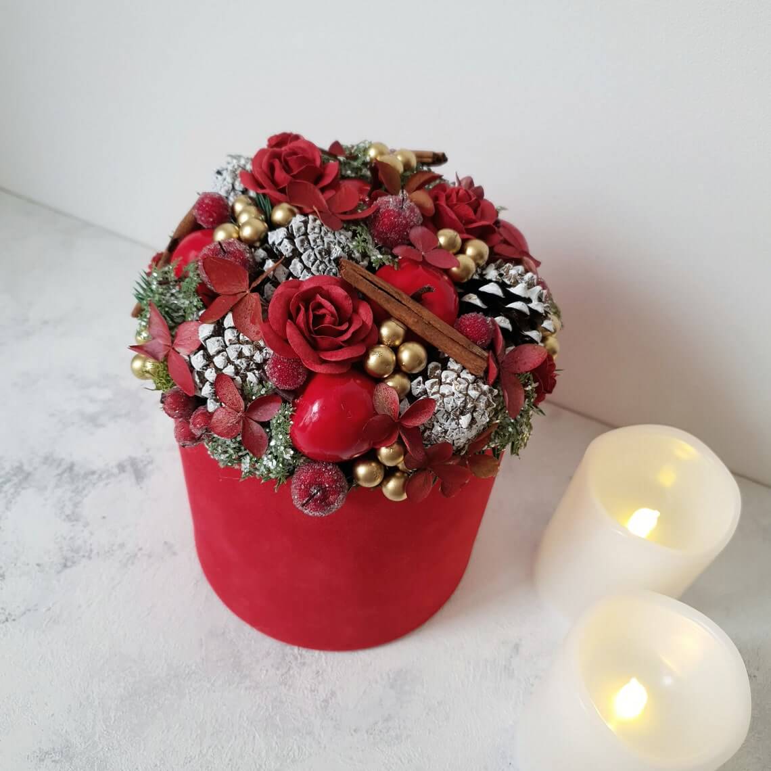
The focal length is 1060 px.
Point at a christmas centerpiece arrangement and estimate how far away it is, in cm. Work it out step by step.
Location: (343, 380)
Edges: (331, 646), (351, 145)
Apparent span = √((351 − 331)² + (646 − 145)²) = 501 px
Actual span ≈ 20.9 cm
Depth = focal length × actual span ÷ apparent span = 1060 × 20.9 ÷ 501 = 44.2 cm
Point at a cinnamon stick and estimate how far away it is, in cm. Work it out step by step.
Location: (414, 317)
Edges: (339, 263), (485, 368)
Apparent span = √((485 − 339)² + (368 − 263)²) = 180 px
Actual span ≈ 7.2 cm
Depth = focal length × actual span ÷ apparent span = 1060 × 7.2 ÷ 180 = 42.4 cm
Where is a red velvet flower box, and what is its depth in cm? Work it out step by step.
Location: (329, 556)
Edges: (197, 542), (464, 570)
Apparent span = √((464 − 197)² + (570 − 542)²) = 268 px
Actual span ≈ 12.2 cm
Depth = focal length × actual span ÷ apparent span = 1060 × 12.2 ÷ 268 = 48.3 cm
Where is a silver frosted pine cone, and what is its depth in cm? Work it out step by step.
Location: (226, 359)
Edges: (197, 386), (249, 339)
Apparent span = √((249 − 197)² + (386 − 339)²) = 70 px
Actual span ≈ 2.8 cm
Depth = focal length × actual span ÷ apparent span = 1060 × 2.8 ÷ 70 = 42.4 cm
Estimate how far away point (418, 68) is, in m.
0.56
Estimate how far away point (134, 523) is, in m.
0.56
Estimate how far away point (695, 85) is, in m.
0.51
